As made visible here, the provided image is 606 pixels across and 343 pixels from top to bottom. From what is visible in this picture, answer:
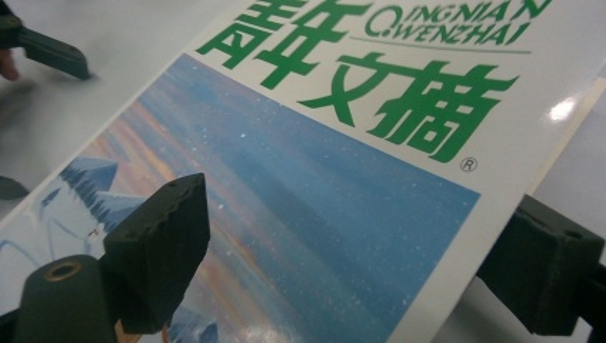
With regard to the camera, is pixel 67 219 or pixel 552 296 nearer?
pixel 552 296

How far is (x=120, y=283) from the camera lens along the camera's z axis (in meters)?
0.064

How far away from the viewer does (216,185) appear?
0.134m

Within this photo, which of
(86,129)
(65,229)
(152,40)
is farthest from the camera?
(152,40)

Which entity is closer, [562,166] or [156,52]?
[562,166]

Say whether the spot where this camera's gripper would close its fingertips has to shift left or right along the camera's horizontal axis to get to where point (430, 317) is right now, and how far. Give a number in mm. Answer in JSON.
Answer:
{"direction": "right", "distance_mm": 27}

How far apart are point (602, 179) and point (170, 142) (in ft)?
0.577

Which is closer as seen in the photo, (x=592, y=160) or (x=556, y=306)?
(x=556, y=306)

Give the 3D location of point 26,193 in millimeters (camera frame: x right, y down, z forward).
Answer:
(-163, 13, 183)

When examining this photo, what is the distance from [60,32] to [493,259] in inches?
14.50

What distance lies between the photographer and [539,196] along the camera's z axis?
0.355ft

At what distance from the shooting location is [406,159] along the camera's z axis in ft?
0.360

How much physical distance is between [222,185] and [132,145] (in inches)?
2.65

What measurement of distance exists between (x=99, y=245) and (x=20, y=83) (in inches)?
8.59

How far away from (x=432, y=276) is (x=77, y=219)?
160 millimetres

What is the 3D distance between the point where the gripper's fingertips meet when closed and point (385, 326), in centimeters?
4.7

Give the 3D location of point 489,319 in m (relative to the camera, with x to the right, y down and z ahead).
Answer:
(0.059, 0.047, 0.097)

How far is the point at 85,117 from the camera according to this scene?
0.207 meters

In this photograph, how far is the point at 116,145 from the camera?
0.167 m

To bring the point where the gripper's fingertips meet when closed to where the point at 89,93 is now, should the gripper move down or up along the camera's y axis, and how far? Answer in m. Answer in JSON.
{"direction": "up", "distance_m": 0.061}

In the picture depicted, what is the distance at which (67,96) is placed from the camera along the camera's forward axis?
0.226 meters

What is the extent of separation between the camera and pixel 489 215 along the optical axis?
2.88 inches

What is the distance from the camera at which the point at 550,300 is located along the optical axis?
0.202 feet

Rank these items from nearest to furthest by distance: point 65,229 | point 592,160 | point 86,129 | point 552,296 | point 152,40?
point 552,296 < point 592,160 < point 65,229 < point 86,129 < point 152,40

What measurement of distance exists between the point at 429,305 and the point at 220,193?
87 millimetres

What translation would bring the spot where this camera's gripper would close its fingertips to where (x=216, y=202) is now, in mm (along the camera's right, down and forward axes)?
(-44, 6, 16)

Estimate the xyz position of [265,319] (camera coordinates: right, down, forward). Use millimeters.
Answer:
(-12, 50, 103)
